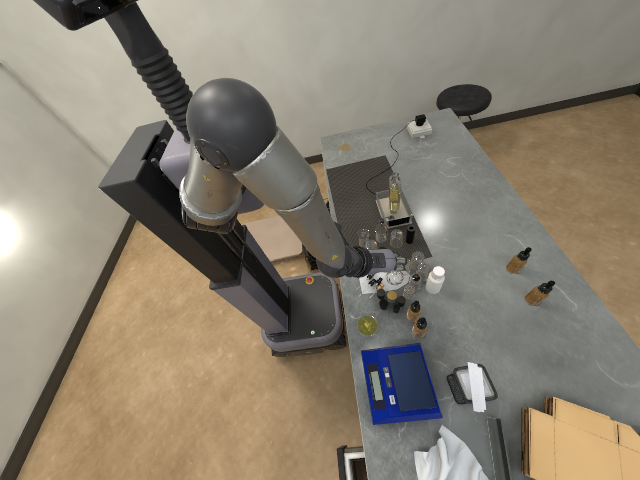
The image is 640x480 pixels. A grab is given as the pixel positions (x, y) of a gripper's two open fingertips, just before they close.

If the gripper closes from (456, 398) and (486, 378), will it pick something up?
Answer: Yes

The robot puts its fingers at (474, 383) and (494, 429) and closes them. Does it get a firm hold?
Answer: No

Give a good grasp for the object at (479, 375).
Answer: [[452, 390], [489, 379]]

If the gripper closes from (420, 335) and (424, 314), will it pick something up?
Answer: Yes

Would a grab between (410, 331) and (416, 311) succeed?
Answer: No

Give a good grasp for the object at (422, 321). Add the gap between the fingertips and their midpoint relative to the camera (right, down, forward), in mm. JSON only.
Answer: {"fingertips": [[411, 316], [432, 333]], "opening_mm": 62, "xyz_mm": [260, 217, 650]}

